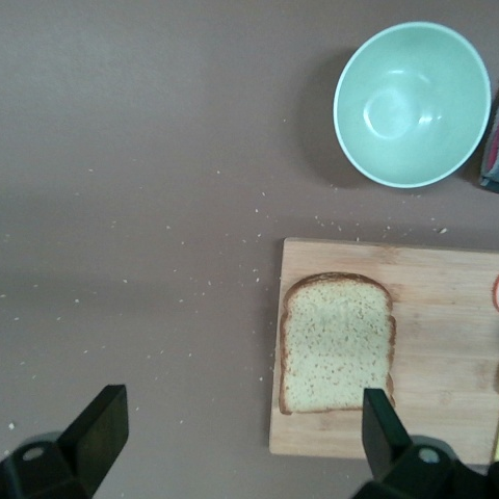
Input: Is it false that the wooden cutting board at (453, 337) sits left of the photo's centre?
Output: yes
Input: Which side edge, left or right, would the blue bowl at (412, 106) leave the frame through if it took the longest horizontal path out?
Output: left
Input: If an object sitting exactly at the photo's centre swapped places with the wooden cutting board at (453, 337), which way would the wooden cutting board at (453, 337) move, left or right?
Output: left
